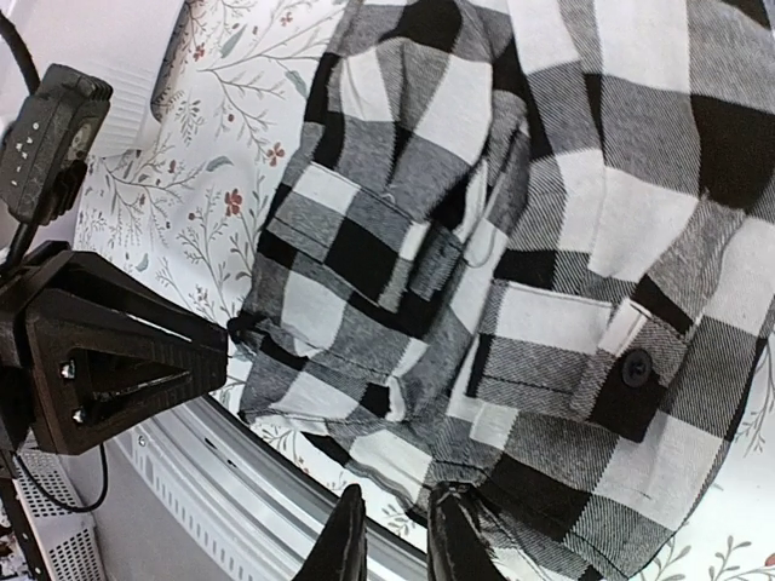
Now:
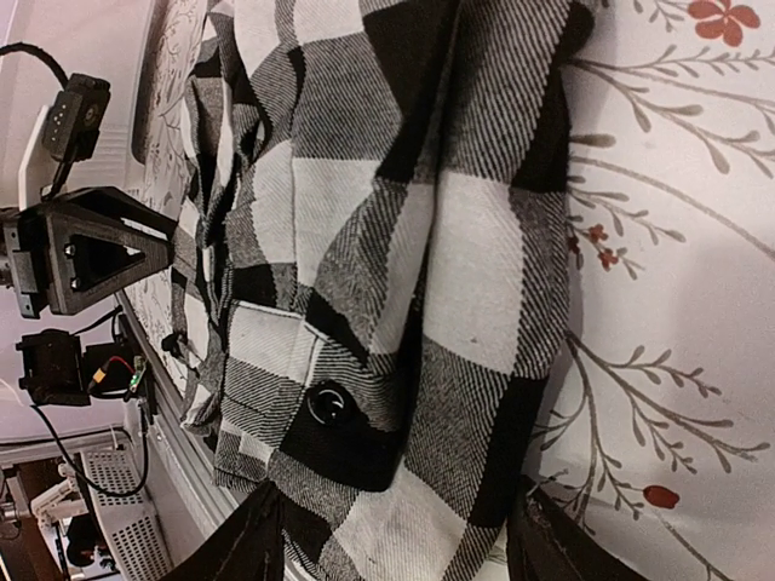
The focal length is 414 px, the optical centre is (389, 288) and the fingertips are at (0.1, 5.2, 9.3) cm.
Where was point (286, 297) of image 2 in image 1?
[570, 282]
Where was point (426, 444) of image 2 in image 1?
[691, 393]
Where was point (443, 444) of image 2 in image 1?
[708, 389]
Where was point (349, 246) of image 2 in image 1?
[697, 248]
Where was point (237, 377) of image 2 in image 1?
[516, 357]
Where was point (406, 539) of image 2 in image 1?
[672, 469]
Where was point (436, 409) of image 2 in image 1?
[705, 365]
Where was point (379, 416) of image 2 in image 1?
[672, 373]
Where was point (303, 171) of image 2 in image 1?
[614, 180]
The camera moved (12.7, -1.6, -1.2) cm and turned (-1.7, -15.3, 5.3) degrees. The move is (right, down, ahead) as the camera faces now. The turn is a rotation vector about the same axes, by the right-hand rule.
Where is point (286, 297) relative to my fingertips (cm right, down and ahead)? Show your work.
In image 1: (570, 282)
Lens distortion: small
Without the rotation = (570, 282) rotated by (1.7, 15.3, -5.3) degrees = (721, 242)
Parallax in x = 721 - 286 = 435 px
Pixels from centre = 721 - 389 = 332 px
Depth = (focal length · move right - pixels from centre · move ahead) / parallax = (414 · 12.7 - 332 · (-1.2)) / 435 = (5257.8 - (-398.4)) / 435 = 5656.2 / 435 = 13.0 cm
Right of the camera = (x - centre x) · depth / focal length = (286 - 389) · 13.0 / 414 = -3.2 cm
Down from the camera = (y - centre y) · depth / focal length = (297 - 288) · 13.0 / 414 = 0.3 cm
From the fingertips = (right, down, depth) - fingertips = (-3.2, 0.3, 13.0) - (0.1, 5.2, 9.3) = (-3.3, -4.9, 3.7) cm
Between the fingers? no
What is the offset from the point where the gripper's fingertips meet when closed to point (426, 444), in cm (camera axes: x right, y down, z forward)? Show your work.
In image 1: (691, 393)
Lens distortion: too large to triangulate
Depth ≈ 9.5 cm
Right of the camera ≈ 0.9 cm
Down from the camera ≈ 3.8 cm
From the fingertips = (right, down, depth) - fingertips = (0.9, 3.8, 9.5) - (0.1, 5.2, 9.3) = (0.8, -1.4, 0.2) cm
Between the fingers? maybe
